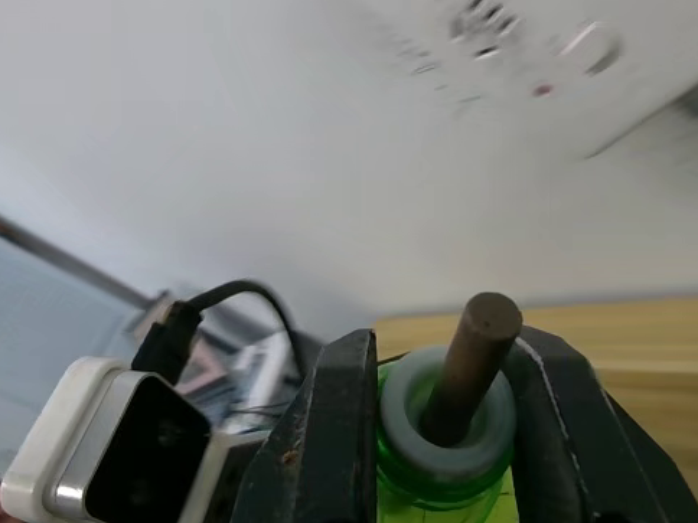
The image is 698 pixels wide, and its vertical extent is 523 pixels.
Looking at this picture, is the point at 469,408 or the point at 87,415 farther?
the point at 87,415

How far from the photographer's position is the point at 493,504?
0.282 ft

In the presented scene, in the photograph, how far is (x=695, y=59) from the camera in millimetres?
168

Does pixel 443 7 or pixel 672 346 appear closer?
pixel 443 7

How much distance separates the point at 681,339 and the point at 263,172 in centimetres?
33.7

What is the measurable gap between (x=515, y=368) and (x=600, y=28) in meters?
0.14

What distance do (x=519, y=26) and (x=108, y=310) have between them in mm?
1225

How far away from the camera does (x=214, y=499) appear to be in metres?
0.18

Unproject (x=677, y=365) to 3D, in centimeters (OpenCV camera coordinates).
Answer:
(20.7, 6.5, 33.8)

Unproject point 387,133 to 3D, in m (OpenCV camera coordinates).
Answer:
(0.024, -0.078, 0.351)

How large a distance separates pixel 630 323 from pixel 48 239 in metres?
1.00

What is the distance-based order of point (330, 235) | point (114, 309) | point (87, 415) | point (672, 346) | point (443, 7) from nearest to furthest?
point (87, 415) → point (443, 7) → point (672, 346) → point (330, 235) → point (114, 309)

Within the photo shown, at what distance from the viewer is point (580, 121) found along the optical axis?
0.681 feet

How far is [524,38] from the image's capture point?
192mm

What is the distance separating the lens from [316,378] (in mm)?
79

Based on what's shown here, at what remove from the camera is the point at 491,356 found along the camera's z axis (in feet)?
0.22

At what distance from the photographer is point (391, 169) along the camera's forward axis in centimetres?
38.9

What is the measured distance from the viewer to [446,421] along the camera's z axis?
0.257 ft

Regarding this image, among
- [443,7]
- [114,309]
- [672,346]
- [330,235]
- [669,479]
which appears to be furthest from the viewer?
[114,309]

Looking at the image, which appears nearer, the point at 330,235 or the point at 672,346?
the point at 672,346

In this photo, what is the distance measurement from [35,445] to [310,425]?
4.48 inches

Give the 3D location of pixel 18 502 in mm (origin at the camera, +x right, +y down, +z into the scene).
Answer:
(-82, 60, 142)
